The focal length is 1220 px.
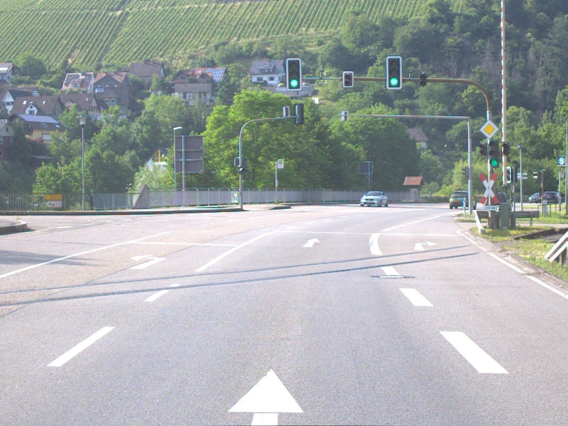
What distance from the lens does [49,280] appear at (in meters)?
20.4

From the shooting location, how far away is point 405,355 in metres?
11.6

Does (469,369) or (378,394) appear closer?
(378,394)

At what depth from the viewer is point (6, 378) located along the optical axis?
32.4 ft

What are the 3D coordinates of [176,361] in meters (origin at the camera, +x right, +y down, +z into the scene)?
(-0.96, 1.33, 10.94)

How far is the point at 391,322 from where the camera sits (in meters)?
14.5

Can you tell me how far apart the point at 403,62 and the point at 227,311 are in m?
34.8

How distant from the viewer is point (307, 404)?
8.92m

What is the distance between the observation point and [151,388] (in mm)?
9578

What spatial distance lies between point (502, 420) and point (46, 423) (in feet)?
10.2

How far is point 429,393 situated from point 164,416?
7.42 ft

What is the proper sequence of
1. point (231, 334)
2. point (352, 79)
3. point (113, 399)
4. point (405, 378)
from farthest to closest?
1. point (352, 79)
2. point (231, 334)
3. point (405, 378)
4. point (113, 399)

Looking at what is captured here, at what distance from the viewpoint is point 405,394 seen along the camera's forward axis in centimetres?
938

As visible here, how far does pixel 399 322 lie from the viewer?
14.5 m

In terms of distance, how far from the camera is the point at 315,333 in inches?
520

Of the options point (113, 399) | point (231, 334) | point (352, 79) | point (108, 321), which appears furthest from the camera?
point (352, 79)

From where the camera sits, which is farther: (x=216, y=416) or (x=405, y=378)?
(x=405, y=378)

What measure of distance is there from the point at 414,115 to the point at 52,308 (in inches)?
2367

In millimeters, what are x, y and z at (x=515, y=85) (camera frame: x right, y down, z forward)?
(9635, -5277, 50418)

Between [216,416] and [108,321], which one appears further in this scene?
[108,321]

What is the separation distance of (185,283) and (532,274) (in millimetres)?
7514

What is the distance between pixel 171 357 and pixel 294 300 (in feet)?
20.4

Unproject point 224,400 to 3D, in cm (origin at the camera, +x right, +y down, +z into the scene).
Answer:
(-43, 137, 894)
